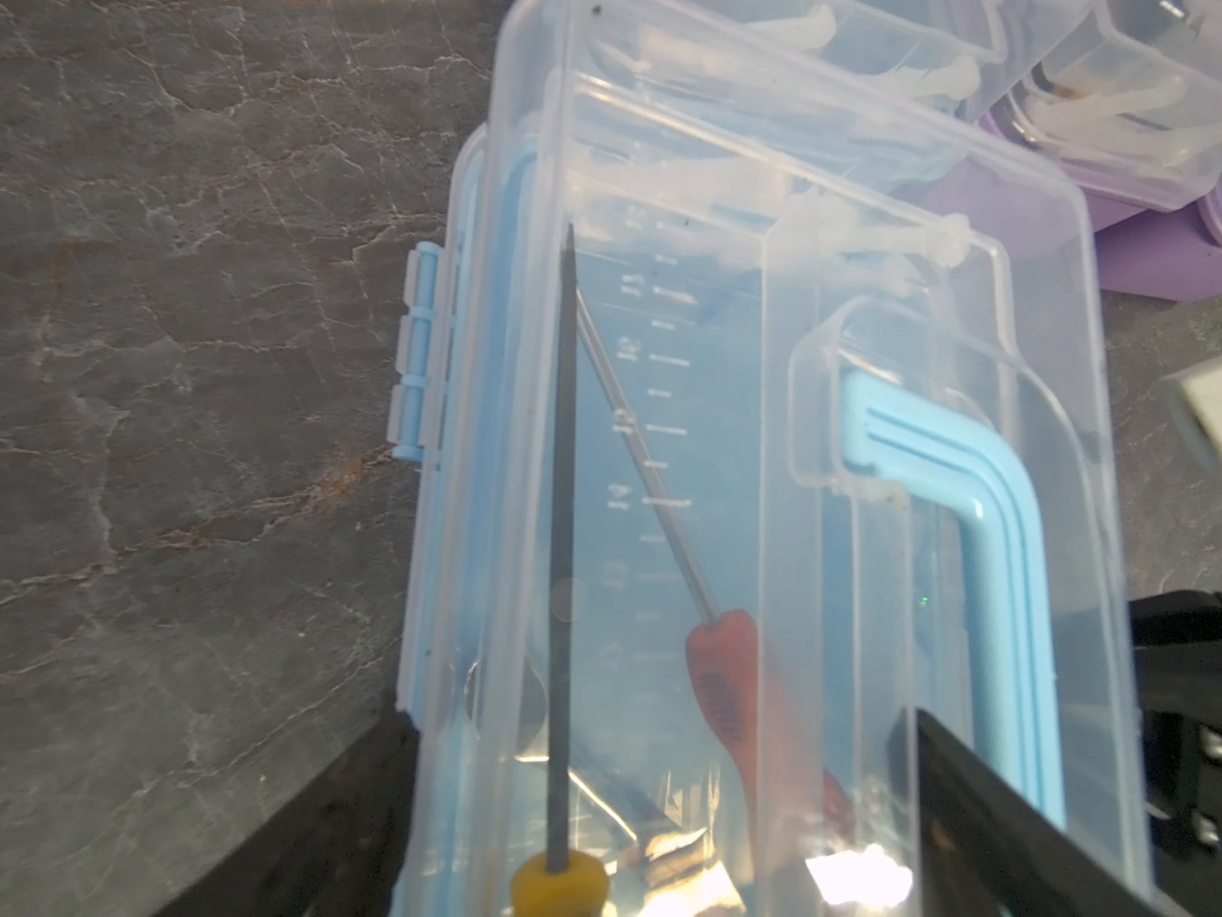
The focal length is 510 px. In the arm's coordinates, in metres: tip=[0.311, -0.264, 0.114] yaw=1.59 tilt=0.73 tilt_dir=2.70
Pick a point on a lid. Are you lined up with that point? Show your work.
Lid: at (1173, 84)
Where the gripper would land if it went straight down: (538, 648)
Gap right in the picture ≈ 0.215 m
Gap up in the picture ≈ 0.195 m
Picture right, in the arm's axes = (cos(yaw), sin(yaw)) = (cos(1.59), sin(1.59)) = (-0.019, 1.000)
Picture up, in the arm's axes = (-sin(yaw), cos(yaw)) = (-1.000, -0.019)
Move = gap right × picture right + gap up × picture up = 0.215 × (-0.019, 1.000) + 0.195 × (-1.000, -0.019) = (-0.199, 0.211) m
New position = tip + move = (0.311, -0.264) + (-0.199, 0.211) = (0.112, -0.053) m
Length of the move = √((-0.199)² + 0.211²) = 0.290 m
Lined up (within 0.02 m)? 0.290 ≥ 0.02, so no
